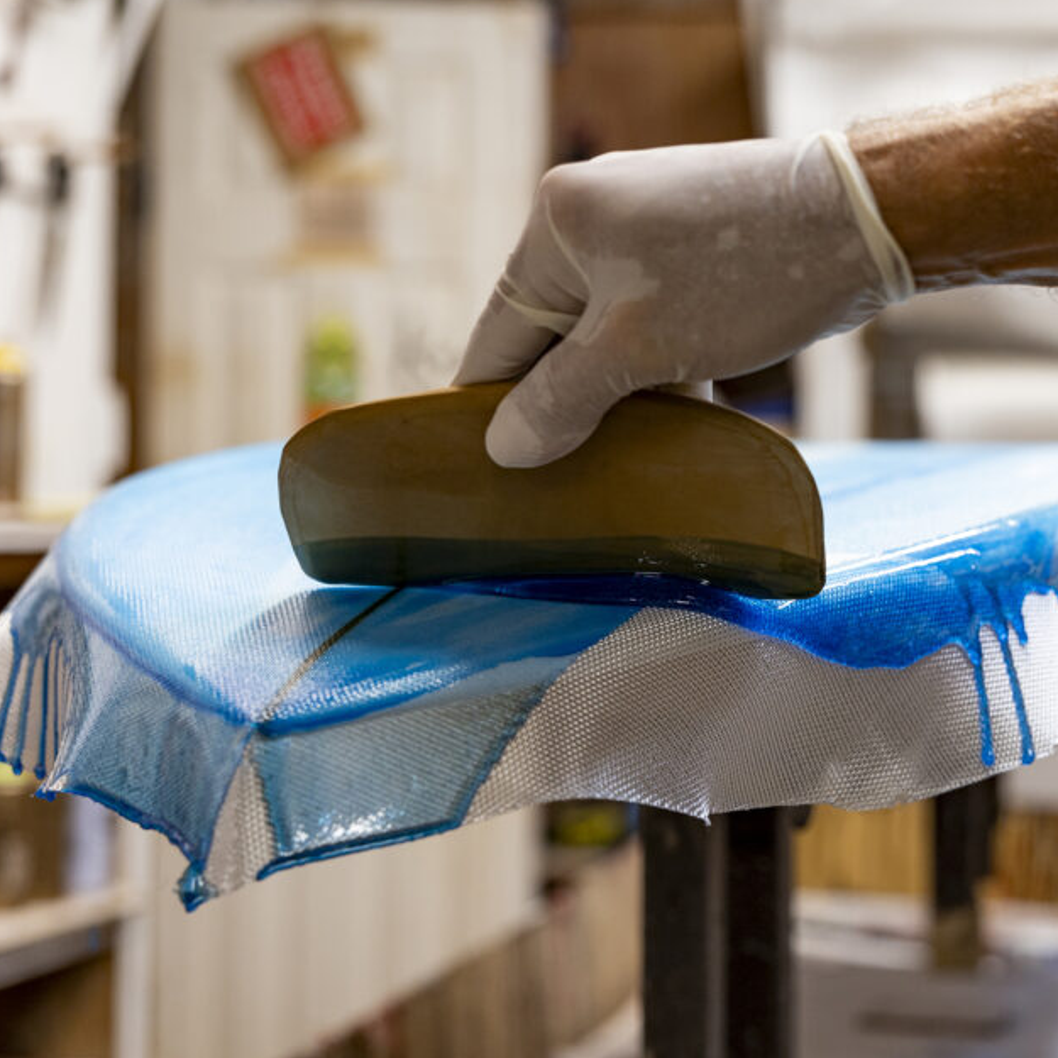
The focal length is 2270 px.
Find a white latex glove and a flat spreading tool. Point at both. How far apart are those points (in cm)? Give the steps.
White latex glove: at (674, 278), depth ~ 78.6 cm
Flat spreading tool: at (554, 508), depth ~ 80.8 cm
Gap across the image ~ 9.1 cm
Depth gap = 80.8 - 78.6 = 2.2 cm
Straight-line distance = sqrt(gap across the image**2 + depth gap**2) = sqrt(9.1**2 + 2.2**2) = 9.4 cm
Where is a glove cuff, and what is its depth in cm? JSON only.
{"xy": [870, 219], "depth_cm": 78.5}
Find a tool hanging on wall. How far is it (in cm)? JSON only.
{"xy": [53, 232], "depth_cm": 208.7}
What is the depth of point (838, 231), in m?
0.789
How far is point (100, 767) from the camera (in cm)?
75.4
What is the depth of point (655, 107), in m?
2.774
